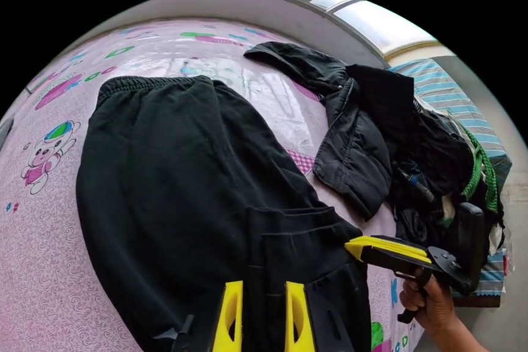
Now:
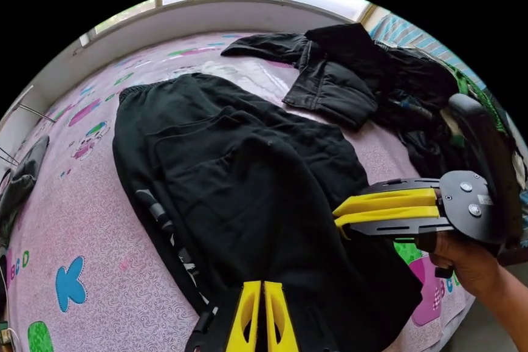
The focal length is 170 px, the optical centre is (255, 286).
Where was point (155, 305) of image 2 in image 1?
out of view
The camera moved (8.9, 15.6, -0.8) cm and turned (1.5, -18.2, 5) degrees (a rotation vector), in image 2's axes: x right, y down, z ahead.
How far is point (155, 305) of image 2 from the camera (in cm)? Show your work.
Same point in image 1: out of view, so can't triangulate
Depth by eye ≈ 17.1 cm
